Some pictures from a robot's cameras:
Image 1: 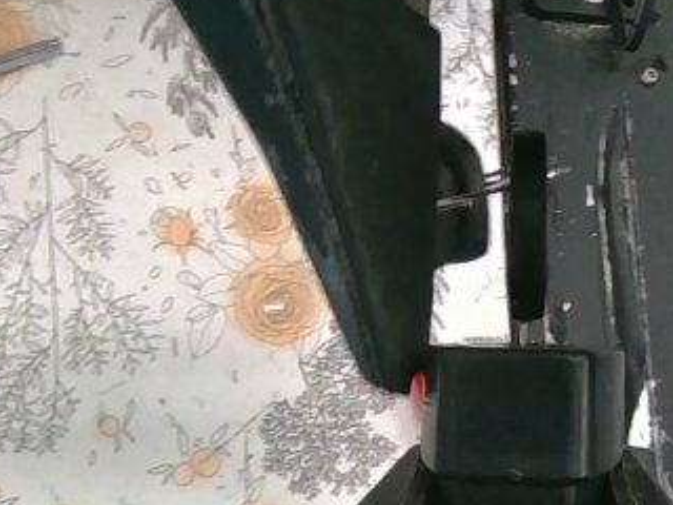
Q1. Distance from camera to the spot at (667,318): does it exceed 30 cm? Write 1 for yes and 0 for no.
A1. 1

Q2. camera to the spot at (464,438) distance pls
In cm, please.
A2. Somewhere near 10.9 cm.

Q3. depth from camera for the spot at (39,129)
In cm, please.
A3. 43.7 cm.

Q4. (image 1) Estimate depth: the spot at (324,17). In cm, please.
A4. About 10.8 cm from the camera.

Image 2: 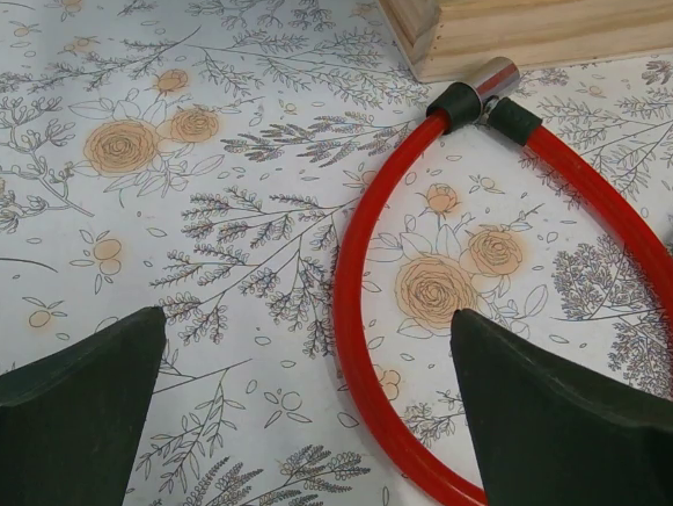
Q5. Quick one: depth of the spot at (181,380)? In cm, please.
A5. It's roughly 20.5 cm from the lens.

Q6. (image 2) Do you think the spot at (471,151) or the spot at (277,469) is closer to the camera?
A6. Pretty sure it's the spot at (277,469).

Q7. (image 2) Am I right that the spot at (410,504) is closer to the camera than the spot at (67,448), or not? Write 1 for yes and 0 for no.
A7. 0

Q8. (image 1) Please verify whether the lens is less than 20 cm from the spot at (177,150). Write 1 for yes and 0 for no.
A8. 0

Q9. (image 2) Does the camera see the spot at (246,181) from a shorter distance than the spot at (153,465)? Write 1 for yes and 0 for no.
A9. 0

